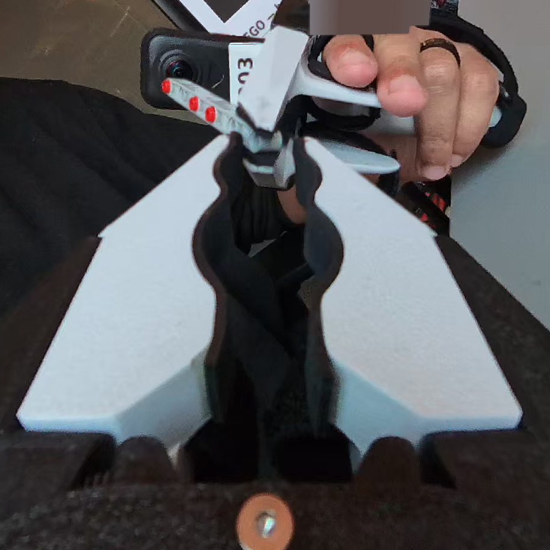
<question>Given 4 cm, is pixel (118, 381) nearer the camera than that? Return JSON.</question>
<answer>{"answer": false}</answer>
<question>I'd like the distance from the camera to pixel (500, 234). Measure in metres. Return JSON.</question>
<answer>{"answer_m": 0.214}</answer>
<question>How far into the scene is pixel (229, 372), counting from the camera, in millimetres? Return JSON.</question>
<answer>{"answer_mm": 343}</answer>
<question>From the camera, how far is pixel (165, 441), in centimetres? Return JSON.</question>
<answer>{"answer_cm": 7.5}</answer>
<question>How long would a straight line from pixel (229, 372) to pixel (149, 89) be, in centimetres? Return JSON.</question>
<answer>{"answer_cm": 19.2}</answer>
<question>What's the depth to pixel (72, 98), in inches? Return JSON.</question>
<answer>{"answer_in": 16.3}</answer>
